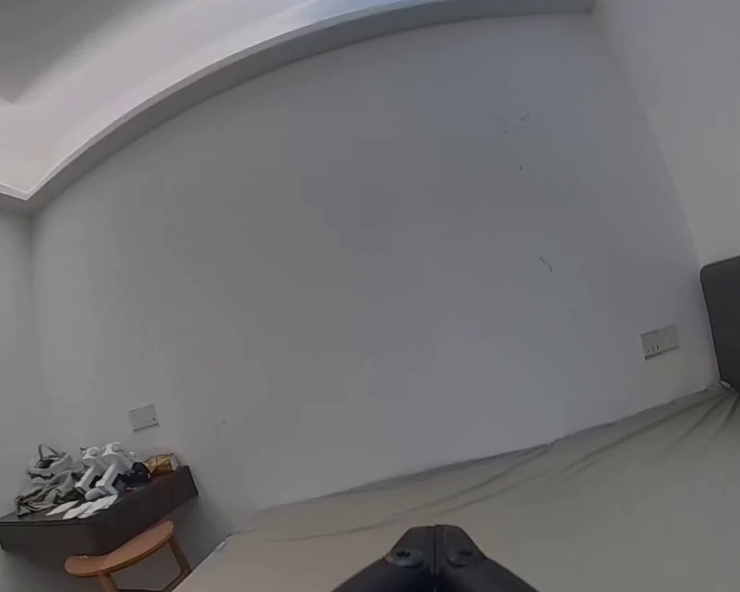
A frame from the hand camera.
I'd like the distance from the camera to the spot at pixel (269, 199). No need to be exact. 1.5 meters from the camera.
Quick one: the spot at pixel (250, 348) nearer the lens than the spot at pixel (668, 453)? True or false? false
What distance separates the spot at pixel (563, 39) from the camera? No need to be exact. 1.4 meters or so.
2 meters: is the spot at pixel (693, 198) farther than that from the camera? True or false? false
